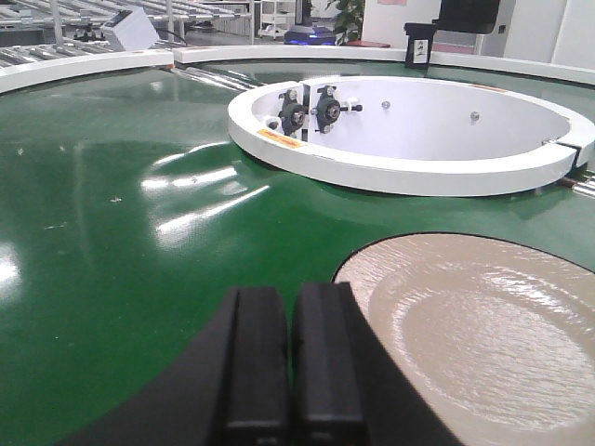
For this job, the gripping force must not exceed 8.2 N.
Point (523, 256): less than 50 centimeters from camera? Reply YES or NO.
YES.

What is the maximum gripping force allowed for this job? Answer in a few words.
8.2 N

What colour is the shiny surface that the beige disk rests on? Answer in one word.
Green

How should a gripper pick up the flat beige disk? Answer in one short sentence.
Grip it gently by its rim and keep it level as you lift.

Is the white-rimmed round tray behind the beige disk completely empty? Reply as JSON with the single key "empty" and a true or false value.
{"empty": false}

